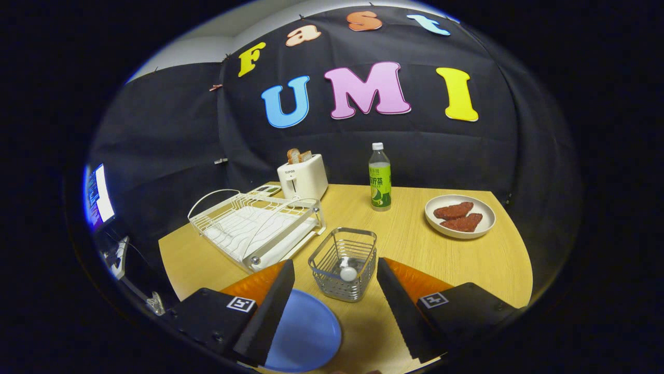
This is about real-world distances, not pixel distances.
Length of the straight line joining the spot at [360, 109] and the spot at [332, 220]?
Answer: Approx. 51.8cm.
Judging from the image, how far is the spot at [389, 197] from the spot at [289, 304]?
Answer: Approx. 38.0cm.
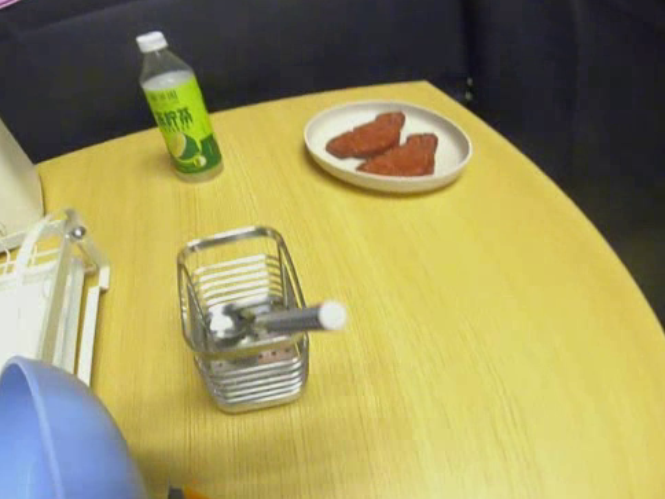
Length of the straight line joining the spot at [232, 462] and the spot at [63, 36]?
Answer: Approx. 70.3cm.
Judging from the image, how far is the spot at [362, 495] from the spot at [155, 264]?
Answer: Approx. 30.9cm.
